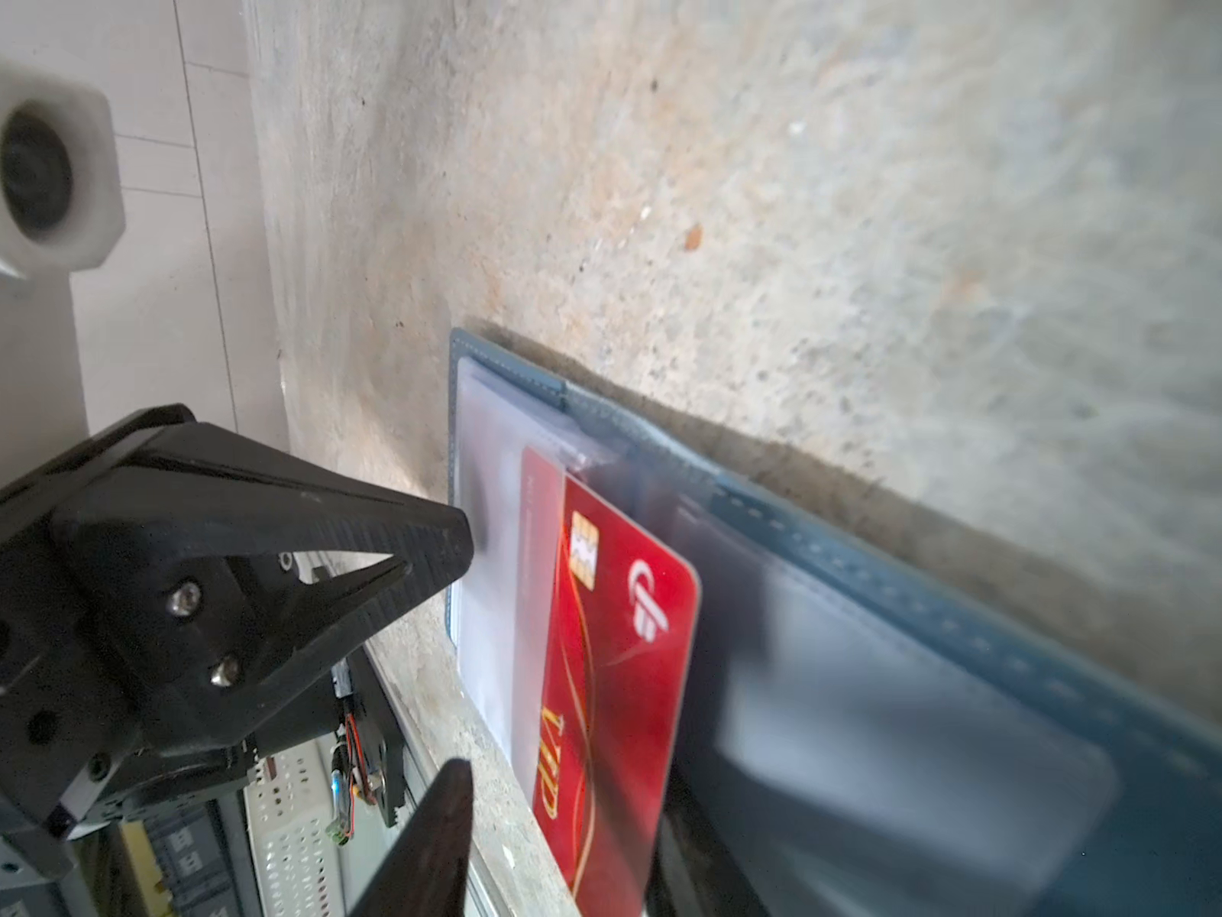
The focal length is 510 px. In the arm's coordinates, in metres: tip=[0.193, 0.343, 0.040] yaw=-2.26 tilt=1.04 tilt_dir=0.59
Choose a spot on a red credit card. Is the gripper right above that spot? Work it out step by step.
Red credit card: pixel (628, 590)
Spot straight below the gripper: (573, 774)
Offset right in the picture ≈ 0.012 m
Offset up in the picture ≈ 0.039 m
Picture right, in the arm's axes = (cos(yaw), sin(yaw)) = (cos(-2.26), sin(-2.26)) = (-0.636, -0.772)
Picture up, in the arm's axes = (-sin(yaw), cos(yaw)) = (0.772, -0.636)
Move = offset right × picture right + offset up × picture up = 0.012 × (-0.636, -0.772) + 0.039 × (0.772, -0.636) = (0.022, -0.034) m
Goal = tip + move = (0.193, 0.343) + (0.022, -0.034) = (0.215, 0.309) m
Distance to move = √(0.022² + (-0.034)²) = 0.040 m
Lined up (within 0.02 m)? 0.040 ≥ 0.02, so no
